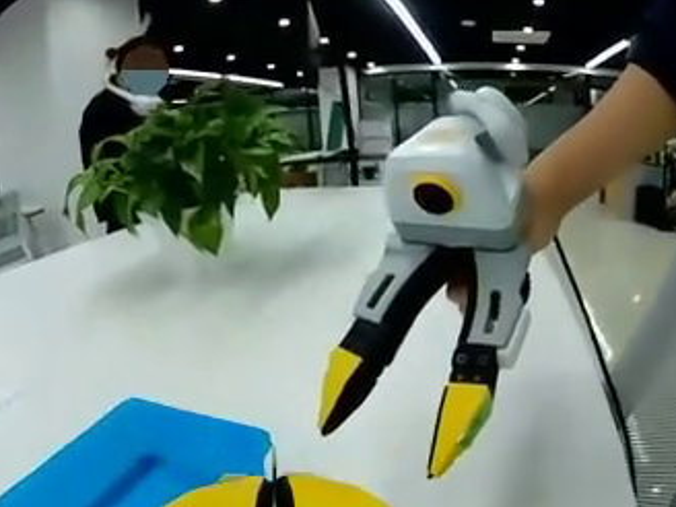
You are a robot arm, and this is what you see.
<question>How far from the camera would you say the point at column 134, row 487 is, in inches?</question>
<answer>approximately 10.0 inches</answer>
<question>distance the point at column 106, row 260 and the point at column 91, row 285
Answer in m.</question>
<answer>approximately 0.194 meters</answer>
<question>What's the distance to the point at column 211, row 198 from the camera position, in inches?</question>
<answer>approximately 25.7 inches</answer>
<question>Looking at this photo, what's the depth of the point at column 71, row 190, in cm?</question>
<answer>approximately 64.4 centimeters</answer>
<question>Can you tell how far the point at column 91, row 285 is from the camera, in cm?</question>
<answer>approximately 72.5 centimeters</answer>
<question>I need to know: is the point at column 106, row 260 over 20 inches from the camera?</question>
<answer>yes</answer>
